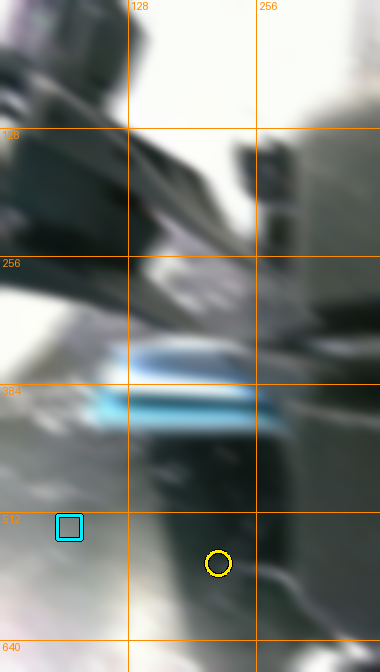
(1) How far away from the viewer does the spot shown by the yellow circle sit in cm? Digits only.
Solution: 14.8
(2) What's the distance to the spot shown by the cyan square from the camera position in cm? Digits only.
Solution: 17.0
